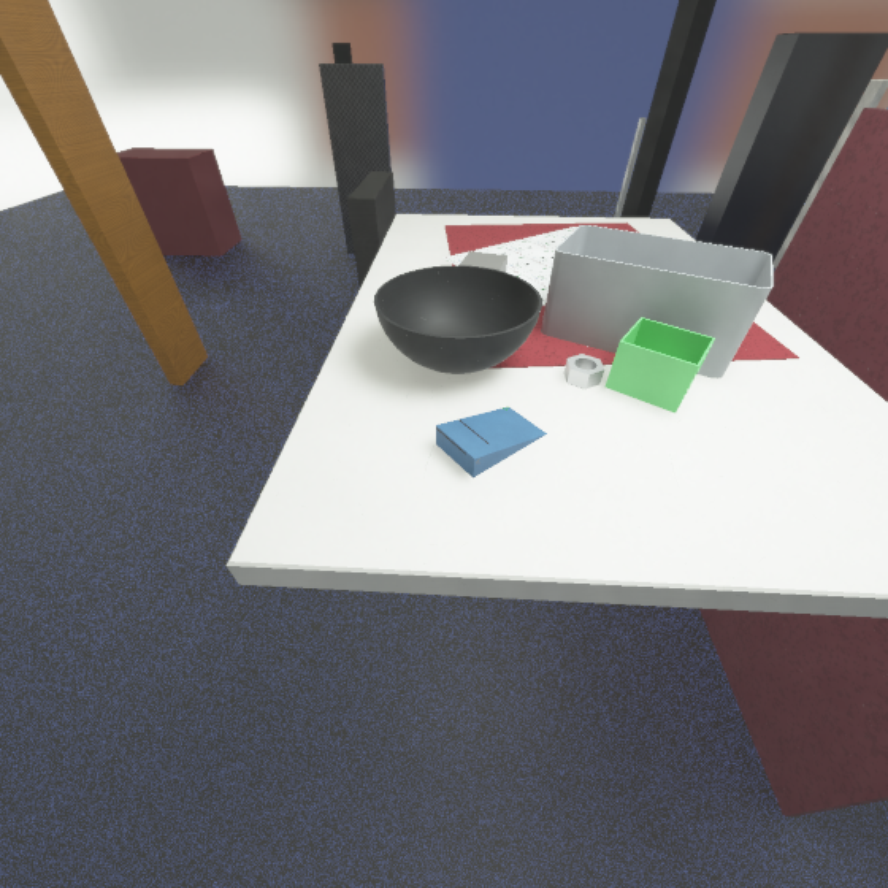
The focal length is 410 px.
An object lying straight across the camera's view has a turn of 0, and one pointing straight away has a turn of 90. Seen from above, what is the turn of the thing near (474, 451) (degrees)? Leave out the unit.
37
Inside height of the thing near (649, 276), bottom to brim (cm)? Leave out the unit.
9
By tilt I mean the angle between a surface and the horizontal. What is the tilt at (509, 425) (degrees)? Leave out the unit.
14
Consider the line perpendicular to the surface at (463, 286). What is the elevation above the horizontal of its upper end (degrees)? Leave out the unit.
20
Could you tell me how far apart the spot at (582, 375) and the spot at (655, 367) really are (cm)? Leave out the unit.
6
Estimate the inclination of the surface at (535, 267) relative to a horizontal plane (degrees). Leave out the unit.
0
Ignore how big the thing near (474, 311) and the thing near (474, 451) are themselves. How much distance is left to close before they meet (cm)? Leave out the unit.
4
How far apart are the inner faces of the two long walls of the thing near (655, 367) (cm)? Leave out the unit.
5
